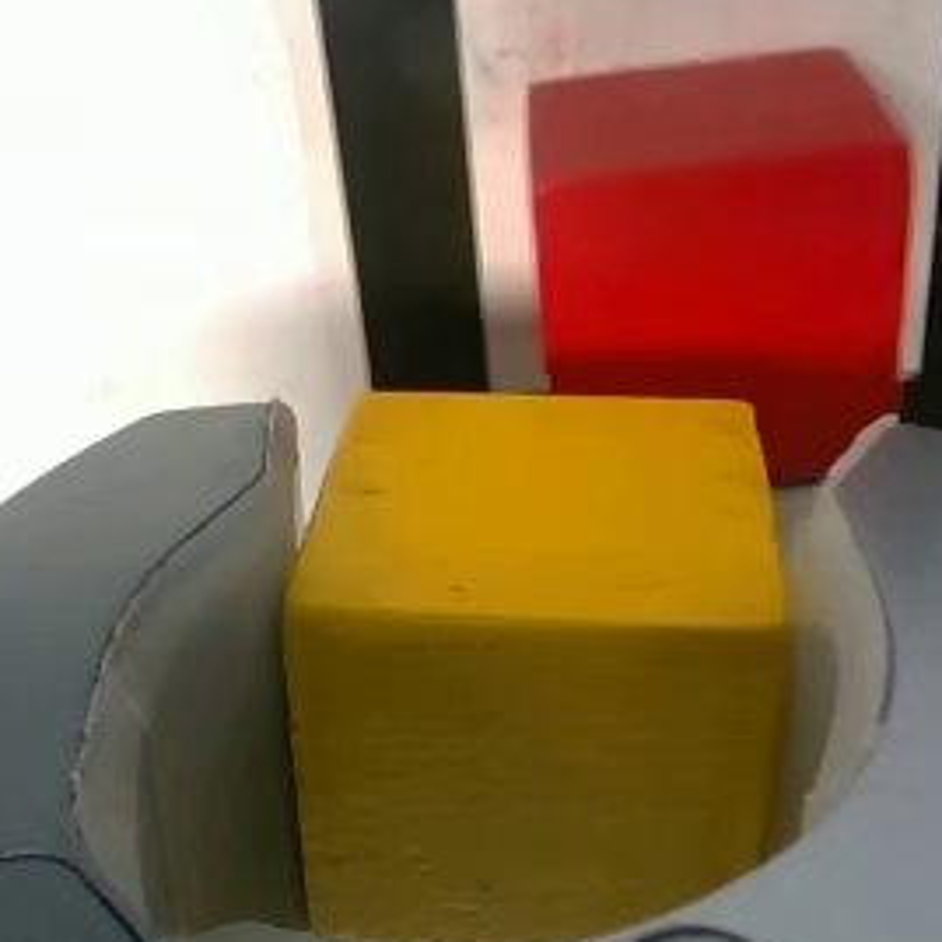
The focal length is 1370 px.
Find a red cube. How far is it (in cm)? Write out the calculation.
Pixel: (730, 246)
Edges: (532, 274), (913, 262)
Size in the image = √((913 - 532)² + (274 - 262)²) = 381 px
Physical size ≈ 4.0 cm
Depth = focal length · physical size / size in the image = 1370 · 4.0 / 381 = 14.4 cm
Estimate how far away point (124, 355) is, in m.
0.210
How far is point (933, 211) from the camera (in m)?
0.183
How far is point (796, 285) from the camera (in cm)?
14.8
